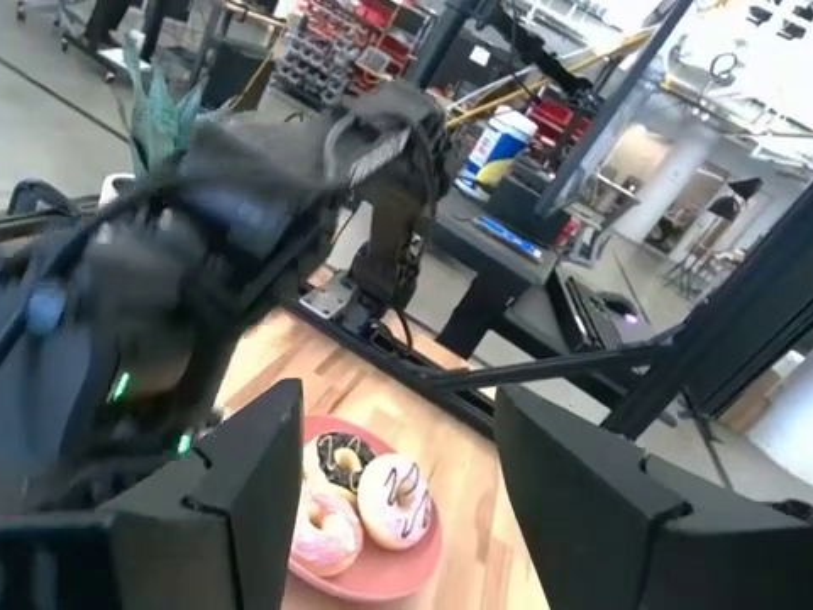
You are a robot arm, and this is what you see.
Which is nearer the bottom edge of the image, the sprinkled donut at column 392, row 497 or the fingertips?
The sprinkled donut at column 392, row 497.
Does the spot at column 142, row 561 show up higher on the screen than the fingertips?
No.
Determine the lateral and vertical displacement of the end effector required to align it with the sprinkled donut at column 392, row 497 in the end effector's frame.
2.0 cm right, then 26.3 cm down.
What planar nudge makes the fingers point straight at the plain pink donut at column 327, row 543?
3.4 cm left, then 26.8 cm down.
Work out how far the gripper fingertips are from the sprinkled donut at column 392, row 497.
~40.1 cm.
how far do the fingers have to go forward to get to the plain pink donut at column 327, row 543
~25.1 cm.
